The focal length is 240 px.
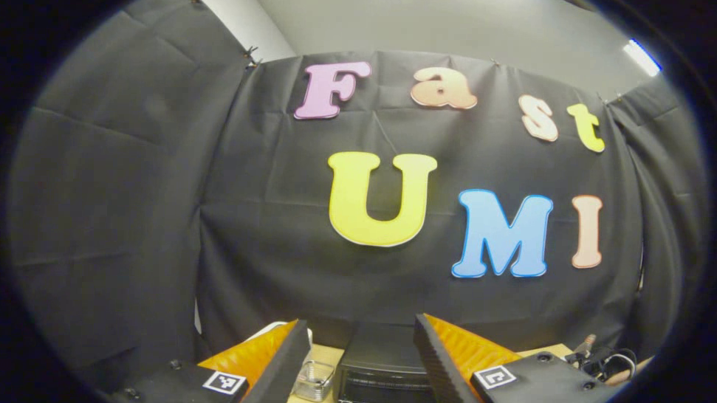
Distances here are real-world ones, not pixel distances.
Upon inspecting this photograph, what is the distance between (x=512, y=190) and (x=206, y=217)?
1.105 meters

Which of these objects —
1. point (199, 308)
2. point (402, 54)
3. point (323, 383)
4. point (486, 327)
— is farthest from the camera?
point (402, 54)

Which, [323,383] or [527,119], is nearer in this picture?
[323,383]

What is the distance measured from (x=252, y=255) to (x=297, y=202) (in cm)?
27.5

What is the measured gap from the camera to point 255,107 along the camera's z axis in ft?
2.924

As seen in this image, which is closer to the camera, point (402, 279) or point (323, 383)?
point (323, 383)

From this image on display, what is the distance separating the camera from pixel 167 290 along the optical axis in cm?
55.3

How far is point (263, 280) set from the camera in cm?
74.9

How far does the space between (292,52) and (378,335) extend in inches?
117.83

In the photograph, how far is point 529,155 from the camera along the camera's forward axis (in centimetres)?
66.2

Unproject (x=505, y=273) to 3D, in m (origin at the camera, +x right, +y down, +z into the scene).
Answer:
(0.477, 0.255, 0.623)

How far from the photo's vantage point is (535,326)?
0.555 meters

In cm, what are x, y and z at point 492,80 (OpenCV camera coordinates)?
(54.0, -57.1, 72.7)

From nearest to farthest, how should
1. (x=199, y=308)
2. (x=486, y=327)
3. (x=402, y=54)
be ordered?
1. (x=486, y=327)
2. (x=199, y=308)
3. (x=402, y=54)

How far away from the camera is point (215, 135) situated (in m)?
0.826

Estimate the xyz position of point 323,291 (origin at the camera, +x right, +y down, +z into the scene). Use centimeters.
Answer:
(-11.4, 33.6, 71.5)

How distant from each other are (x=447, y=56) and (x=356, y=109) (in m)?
0.519

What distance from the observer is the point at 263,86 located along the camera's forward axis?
0.920m

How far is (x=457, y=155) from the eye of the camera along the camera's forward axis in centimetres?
71.5

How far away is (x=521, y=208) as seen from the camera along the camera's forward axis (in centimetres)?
64.3

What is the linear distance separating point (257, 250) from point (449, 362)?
0.804 meters

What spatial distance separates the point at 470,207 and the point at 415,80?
590mm

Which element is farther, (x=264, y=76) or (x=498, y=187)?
(x=264, y=76)
